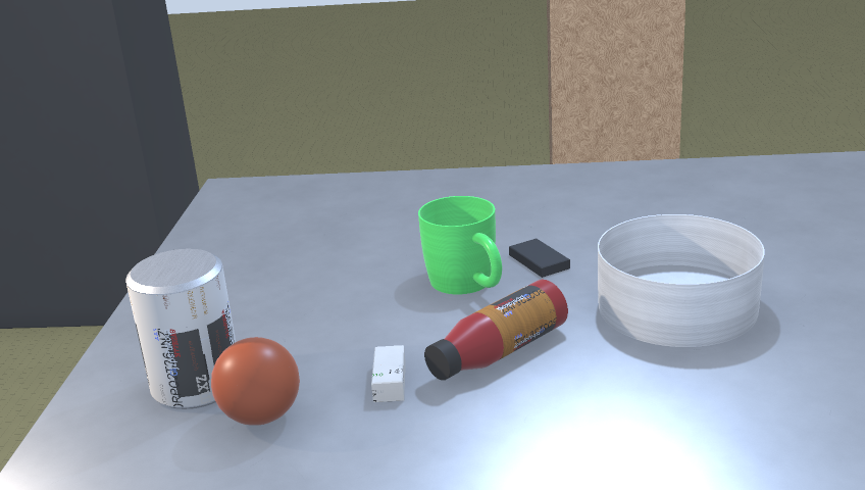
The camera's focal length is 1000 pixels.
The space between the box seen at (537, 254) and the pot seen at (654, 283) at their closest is 2.0 in.
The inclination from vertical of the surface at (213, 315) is 0 degrees.
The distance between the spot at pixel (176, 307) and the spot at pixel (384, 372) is 6.6 in.
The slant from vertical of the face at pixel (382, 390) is 0 degrees.
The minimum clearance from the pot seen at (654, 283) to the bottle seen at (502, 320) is 1.5 in.
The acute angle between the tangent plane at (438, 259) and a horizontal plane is 85 degrees.
